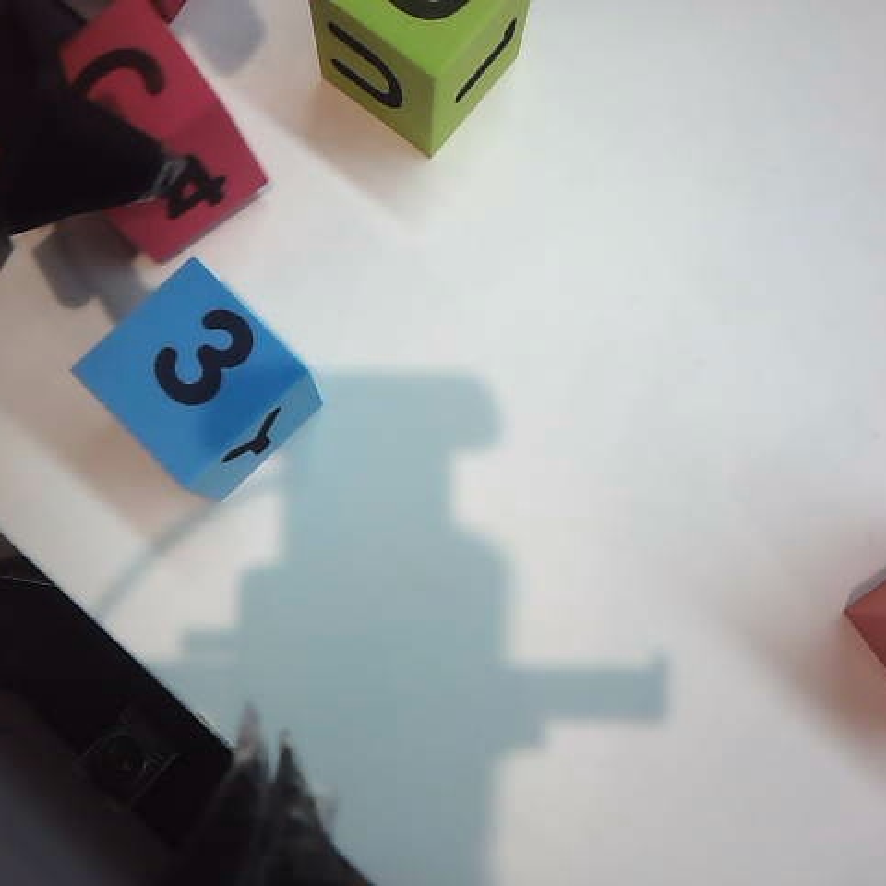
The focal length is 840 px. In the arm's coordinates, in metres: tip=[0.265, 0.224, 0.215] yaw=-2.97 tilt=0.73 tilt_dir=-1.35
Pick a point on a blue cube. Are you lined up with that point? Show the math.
Blue cube: at (192, 373)
Spot straight below the gripper: (350, 652)
Offset right in the image ≈ -0.045 m
Offset up in the image ≈ 0.082 m
Image right, in the arm's axes = (cos(yaw), sin(yaw)) = (cos(-2.97), sin(-2.97)) = (-0.985, -0.171)
Image up, in the arm's axes = (-sin(yaw), cos(yaw)) = (0.171, -0.985)
Move = offset right × image right + offset up × image up = -0.045 × (-0.985, -0.171) + 0.082 × (0.171, -0.985) = (0.058, -0.073) m
New position = tip + move = (0.265, 0.224) + (0.058, -0.073) = (0.323, 0.151) m
Length of the move = √(0.058² + (-0.073)²) = 0.093 m
Lined up (within 0.02 m)? 0.093 ≥ 0.02, so no
